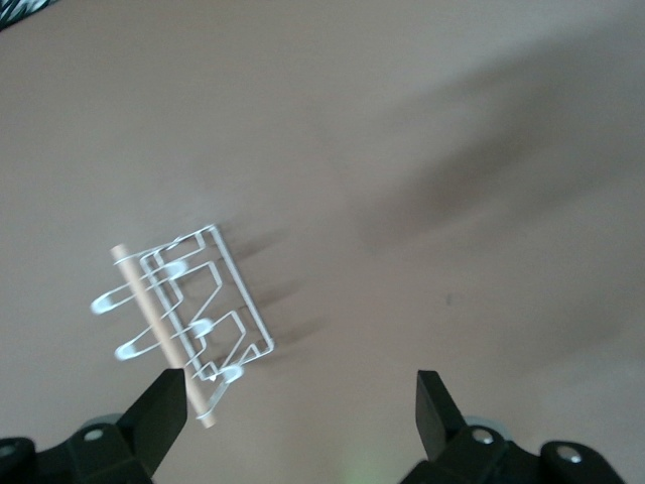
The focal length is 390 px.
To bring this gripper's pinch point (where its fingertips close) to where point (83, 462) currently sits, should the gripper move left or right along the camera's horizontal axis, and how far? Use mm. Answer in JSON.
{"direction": "left", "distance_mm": 49}

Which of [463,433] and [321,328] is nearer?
[463,433]

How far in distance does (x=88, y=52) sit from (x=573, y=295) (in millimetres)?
868

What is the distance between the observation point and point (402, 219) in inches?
24.61

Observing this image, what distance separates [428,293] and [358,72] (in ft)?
1.207

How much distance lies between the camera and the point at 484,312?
0.641 metres

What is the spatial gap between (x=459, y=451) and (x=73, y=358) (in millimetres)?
751

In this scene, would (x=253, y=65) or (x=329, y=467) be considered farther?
(x=329, y=467)

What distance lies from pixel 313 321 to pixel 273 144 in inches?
11.54

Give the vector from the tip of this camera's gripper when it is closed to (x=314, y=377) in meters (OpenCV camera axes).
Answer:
(-0.008, 0.161, 0.499)

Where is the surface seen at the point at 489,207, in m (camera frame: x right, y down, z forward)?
(0.260, -0.062, 0.619)

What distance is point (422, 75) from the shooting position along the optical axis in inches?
23.48

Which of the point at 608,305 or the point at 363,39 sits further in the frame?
the point at 608,305

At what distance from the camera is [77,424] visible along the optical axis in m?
0.685

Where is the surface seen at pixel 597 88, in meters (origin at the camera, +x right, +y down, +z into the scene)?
(0.415, -0.242, 0.592)

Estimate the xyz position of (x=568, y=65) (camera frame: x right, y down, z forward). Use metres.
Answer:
(0.370, -0.276, 0.589)

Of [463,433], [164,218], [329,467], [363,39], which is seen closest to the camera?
[463,433]

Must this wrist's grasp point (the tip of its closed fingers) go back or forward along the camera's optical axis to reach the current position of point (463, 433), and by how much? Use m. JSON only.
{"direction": "back", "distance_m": 0.054}

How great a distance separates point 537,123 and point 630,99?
0.466 feet

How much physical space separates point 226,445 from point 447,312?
450mm

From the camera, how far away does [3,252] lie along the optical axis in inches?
25.53

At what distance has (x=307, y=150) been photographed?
2.018 ft

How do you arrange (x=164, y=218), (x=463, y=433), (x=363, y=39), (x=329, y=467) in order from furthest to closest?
(x=329, y=467) > (x=164, y=218) > (x=363, y=39) > (x=463, y=433)

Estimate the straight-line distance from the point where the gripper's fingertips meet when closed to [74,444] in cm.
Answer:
8.6

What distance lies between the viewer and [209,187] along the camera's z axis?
62.6 centimetres

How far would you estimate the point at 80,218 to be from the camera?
0.638m

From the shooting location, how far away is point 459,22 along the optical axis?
585mm
